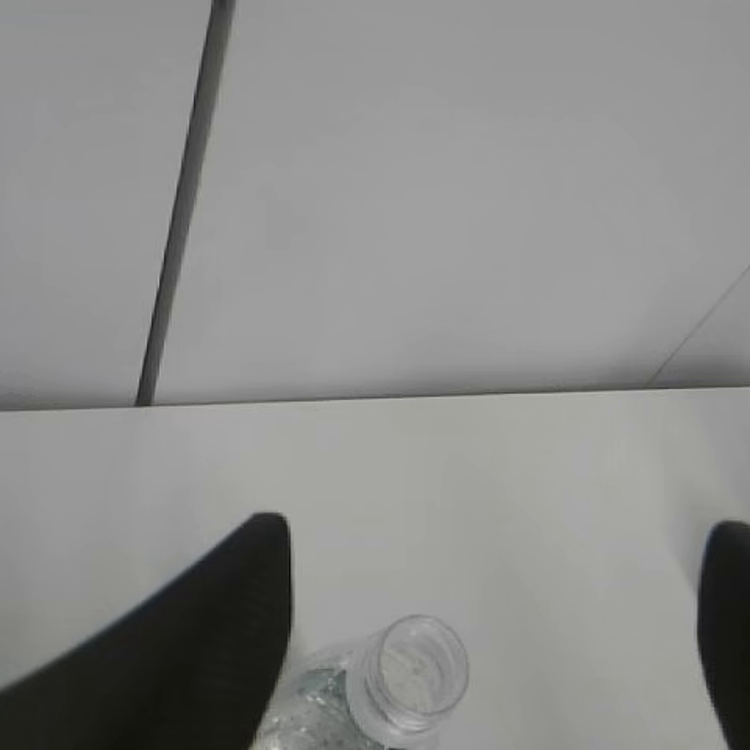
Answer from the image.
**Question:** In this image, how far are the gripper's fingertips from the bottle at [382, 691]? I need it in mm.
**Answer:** 121 millimeters

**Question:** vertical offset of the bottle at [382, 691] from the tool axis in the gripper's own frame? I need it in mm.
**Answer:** down: 95 millimeters

